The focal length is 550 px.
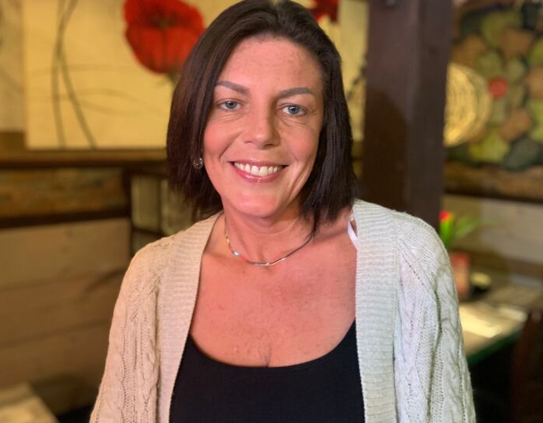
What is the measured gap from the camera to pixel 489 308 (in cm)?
254

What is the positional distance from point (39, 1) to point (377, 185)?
175cm

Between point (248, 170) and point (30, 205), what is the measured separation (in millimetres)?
2122

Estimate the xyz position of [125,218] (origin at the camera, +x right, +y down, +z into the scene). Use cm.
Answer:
(-81, 4, 308)

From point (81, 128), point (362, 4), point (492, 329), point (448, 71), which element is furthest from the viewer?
point (362, 4)

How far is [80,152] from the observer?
276 cm

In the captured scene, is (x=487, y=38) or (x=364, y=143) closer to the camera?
(x=364, y=143)

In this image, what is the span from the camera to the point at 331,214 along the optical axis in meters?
1.11

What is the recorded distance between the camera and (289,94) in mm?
932

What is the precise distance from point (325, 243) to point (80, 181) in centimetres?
208

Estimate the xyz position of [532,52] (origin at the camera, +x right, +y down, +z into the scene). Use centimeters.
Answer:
(180, -110, 379)

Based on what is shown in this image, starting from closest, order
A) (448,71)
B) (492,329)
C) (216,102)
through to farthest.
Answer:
(216,102), (448,71), (492,329)

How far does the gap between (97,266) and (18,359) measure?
1.93ft

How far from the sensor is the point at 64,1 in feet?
8.30

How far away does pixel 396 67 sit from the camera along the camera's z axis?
172 cm

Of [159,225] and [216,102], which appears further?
[159,225]

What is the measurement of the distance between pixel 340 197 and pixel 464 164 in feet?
11.2

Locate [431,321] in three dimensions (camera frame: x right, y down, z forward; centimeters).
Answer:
(28, 19, 96)

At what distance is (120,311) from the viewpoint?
1034mm

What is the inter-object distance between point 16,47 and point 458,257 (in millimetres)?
2282

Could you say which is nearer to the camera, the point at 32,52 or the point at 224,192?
the point at 224,192

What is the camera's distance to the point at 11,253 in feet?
8.88

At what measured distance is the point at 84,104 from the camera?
269cm
